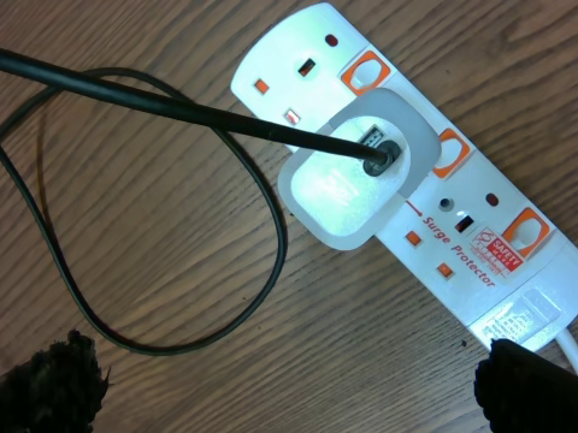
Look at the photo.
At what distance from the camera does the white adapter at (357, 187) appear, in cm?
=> It's about 16.5 cm away.
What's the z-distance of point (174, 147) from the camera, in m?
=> Its depth is about 0.245 m.
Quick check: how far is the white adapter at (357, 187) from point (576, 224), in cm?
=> Best guess: 13.0 cm.
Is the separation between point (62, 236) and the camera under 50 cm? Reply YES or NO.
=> YES
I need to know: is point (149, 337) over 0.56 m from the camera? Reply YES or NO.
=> NO
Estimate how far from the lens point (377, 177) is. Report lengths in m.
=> 0.162 m.
